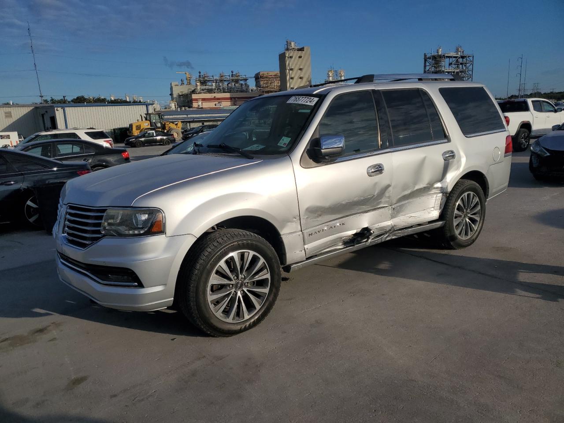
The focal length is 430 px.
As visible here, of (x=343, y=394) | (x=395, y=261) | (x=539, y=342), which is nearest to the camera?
(x=343, y=394)

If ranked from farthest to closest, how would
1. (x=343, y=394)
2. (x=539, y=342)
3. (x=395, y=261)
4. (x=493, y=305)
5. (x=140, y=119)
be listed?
(x=140, y=119) > (x=395, y=261) > (x=493, y=305) > (x=539, y=342) > (x=343, y=394)

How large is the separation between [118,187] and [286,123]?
166 cm

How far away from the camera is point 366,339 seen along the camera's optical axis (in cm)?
333

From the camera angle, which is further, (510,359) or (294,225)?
(294,225)

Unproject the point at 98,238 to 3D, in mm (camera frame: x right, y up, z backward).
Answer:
(-1352, -199, -3160)

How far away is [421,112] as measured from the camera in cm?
475

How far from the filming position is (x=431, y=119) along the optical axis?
4824 millimetres

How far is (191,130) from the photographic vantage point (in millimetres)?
48438

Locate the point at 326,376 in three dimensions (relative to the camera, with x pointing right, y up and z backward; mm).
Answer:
(297, -1106, -2883)

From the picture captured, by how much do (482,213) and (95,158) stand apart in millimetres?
9447

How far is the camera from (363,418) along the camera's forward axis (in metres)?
2.48

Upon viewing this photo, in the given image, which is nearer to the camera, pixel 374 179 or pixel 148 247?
pixel 148 247

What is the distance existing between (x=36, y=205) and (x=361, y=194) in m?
5.87

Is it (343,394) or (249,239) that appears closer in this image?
(343,394)

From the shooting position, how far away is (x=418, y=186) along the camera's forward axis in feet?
15.0

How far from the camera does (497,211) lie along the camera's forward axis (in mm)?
7336

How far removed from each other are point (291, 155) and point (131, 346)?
79.8 inches

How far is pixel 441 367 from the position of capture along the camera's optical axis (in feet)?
9.62

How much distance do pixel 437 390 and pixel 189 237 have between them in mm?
1938

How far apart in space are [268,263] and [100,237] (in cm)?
129

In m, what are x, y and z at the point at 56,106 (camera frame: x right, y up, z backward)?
(-28.42, 13.23, -54.12)

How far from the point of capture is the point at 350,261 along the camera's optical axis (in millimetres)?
5086
